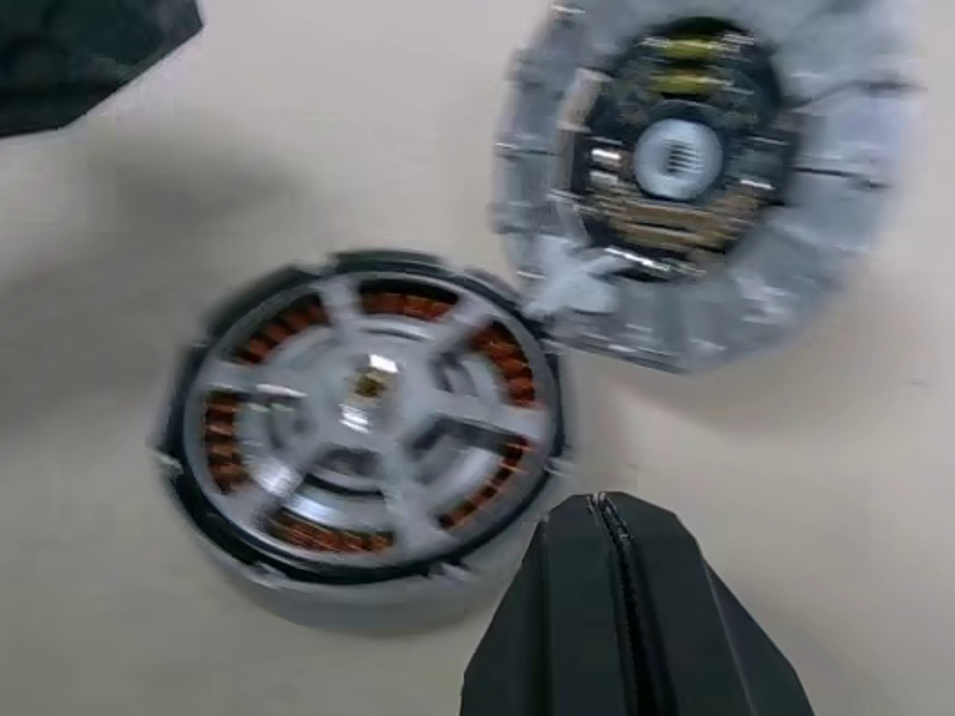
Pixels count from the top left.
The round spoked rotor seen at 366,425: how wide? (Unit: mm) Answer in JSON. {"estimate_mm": 87}
